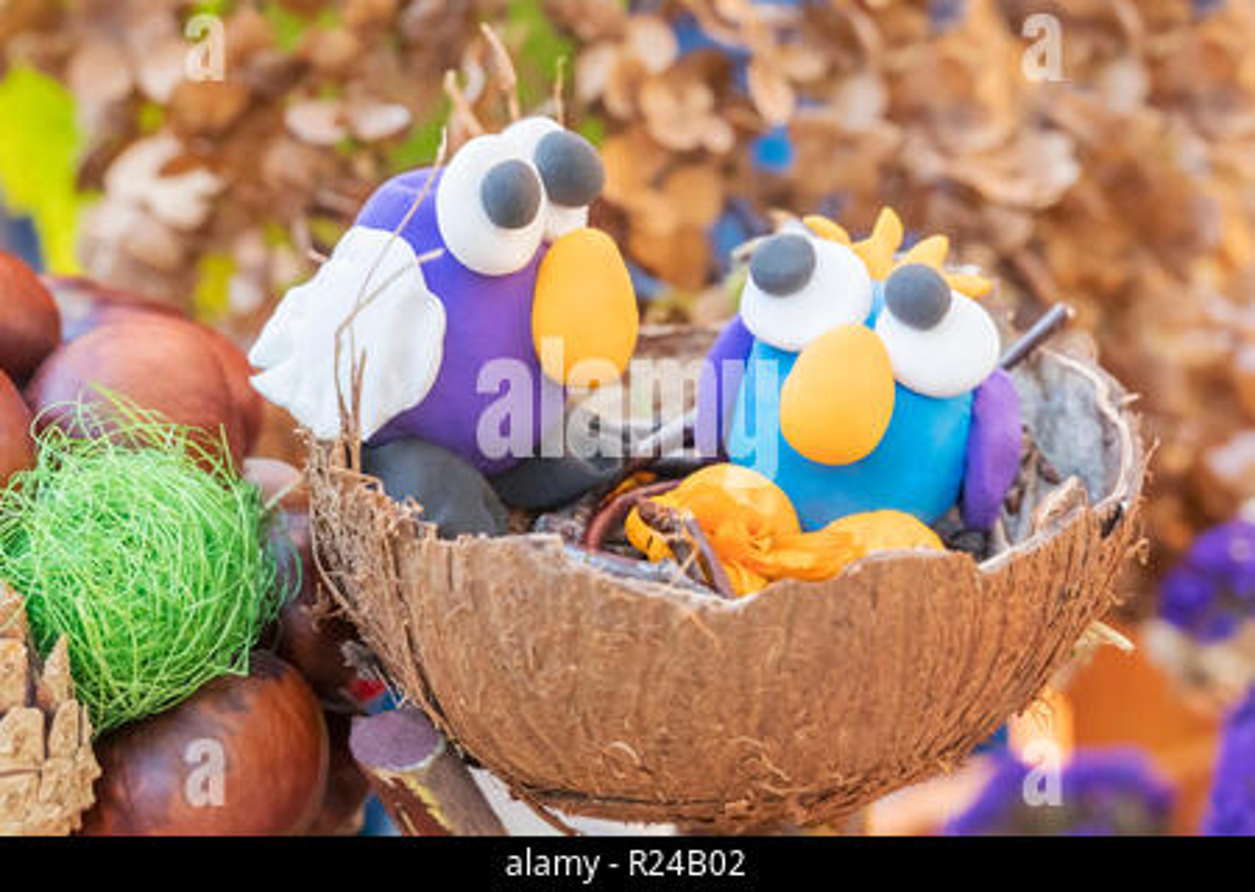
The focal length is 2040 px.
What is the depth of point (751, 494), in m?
0.293
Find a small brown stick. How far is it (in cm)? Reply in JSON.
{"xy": [352, 333], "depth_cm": 28.0}
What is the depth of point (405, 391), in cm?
28.3
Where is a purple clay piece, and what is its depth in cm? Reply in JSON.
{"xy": [469, 344], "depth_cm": 28.7}
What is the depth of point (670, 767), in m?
0.262
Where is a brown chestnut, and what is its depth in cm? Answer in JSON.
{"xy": [218, 762], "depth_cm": 28.2}
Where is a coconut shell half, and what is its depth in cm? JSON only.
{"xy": [746, 659], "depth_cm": 25.3}
